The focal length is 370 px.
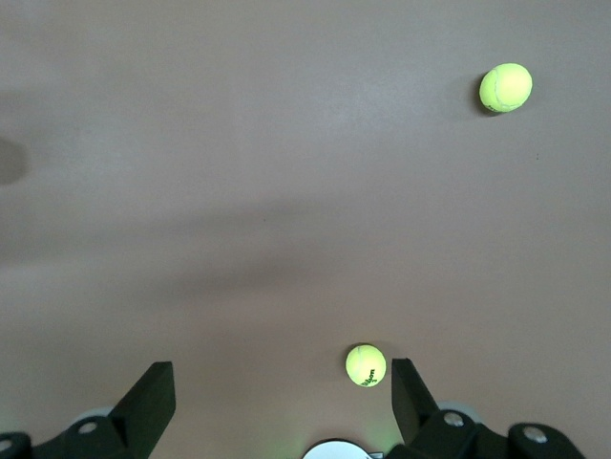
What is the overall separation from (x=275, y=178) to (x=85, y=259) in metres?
0.363

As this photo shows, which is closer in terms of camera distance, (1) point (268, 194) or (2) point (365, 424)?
(1) point (268, 194)

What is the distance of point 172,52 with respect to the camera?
557mm

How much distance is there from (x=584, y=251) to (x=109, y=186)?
79.6 cm

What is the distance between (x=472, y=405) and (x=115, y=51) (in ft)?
2.812

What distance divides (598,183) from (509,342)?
30.1 centimetres

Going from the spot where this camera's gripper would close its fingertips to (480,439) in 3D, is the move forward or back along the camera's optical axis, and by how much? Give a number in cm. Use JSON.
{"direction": "back", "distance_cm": 6.4}

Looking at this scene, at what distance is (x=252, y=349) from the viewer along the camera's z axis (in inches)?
26.31

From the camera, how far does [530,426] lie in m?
0.100

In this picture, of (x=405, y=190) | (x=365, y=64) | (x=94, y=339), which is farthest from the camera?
(x=94, y=339)

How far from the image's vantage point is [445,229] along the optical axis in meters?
0.608

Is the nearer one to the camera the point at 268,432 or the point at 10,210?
the point at 10,210

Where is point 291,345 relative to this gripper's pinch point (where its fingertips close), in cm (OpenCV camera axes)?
(-1.8, 14.6, 50.1)

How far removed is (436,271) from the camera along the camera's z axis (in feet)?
2.048

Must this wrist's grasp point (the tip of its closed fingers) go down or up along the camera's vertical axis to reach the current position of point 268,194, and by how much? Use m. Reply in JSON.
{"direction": "up", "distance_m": 0.119}

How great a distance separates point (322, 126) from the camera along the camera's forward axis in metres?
0.576

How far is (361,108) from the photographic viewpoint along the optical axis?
22.35 inches

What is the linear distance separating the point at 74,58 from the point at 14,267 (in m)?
0.373

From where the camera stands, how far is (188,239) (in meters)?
0.624

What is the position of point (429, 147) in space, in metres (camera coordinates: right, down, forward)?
(0.190, -0.131, 0.578)

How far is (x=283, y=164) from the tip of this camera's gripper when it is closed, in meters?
0.459

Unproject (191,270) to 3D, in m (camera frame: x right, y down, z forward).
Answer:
(-0.201, 0.067, 0.637)

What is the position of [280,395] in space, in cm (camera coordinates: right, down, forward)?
(-5.2, 30.7, 68.9)

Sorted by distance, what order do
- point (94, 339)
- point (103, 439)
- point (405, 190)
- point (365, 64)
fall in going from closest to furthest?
point (103, 439), point (365, 64), point (405, 190), point (94, 339)

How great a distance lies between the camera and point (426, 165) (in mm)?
585

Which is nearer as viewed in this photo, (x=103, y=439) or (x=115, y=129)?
(x=103, y=439)

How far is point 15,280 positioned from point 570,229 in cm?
95.5
